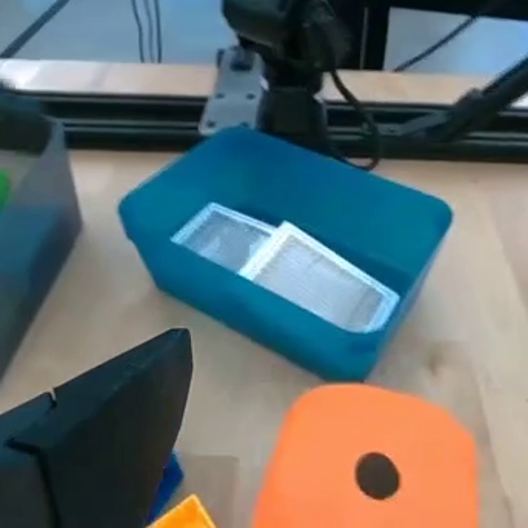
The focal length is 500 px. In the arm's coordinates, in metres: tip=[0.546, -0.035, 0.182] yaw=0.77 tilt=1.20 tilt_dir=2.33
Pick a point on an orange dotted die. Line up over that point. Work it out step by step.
Orange dotted die: at (368, 459)
Where the gripper would land: (334, 519)
Error right in the image ≈ 0.015 m
Error up in the image ≈ 0.021 m
Image right, in the arm's axes = (cos(yaw), sin(yaw)) = (cos(0.77), sin(0.77)) = (0.718, 0.696)
Image up, in the arm's axes = (-sin(yaw), cos(yaw)) = (-0.696, 0.718)
Move = error right × image right + error up × image up = 0.015 × (0.718, 0.696) + 0.021 × (-0.696, 0.718) = (-0.004, 0.026) m
New position = tip + move = (0.546, -0.035) + (-0.004, 0.026) = (0.542, -0.009) m
Distance to move = √((-0.004)² + 0.026²) = 0.026 m
Already lined up (within 0.02 m)? 0.026 ≥ 0.02, so no
